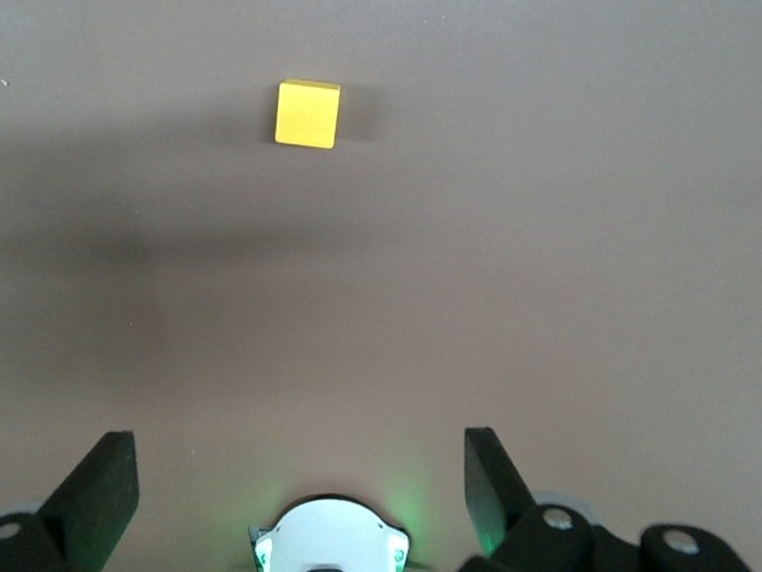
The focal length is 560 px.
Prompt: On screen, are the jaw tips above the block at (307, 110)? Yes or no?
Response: No.

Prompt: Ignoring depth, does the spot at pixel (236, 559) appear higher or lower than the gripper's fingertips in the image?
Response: In the image, the spot at pixel (236, 559) appears lower than the gripper's fingertips.

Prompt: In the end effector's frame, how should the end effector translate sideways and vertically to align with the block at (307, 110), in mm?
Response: Move the gripper 11 millimetres to the left and 129 millimetres up.

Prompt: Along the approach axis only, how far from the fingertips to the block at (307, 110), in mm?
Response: Roughly 322 millimetres ahead of the tips.

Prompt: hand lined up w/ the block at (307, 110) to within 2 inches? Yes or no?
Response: No.

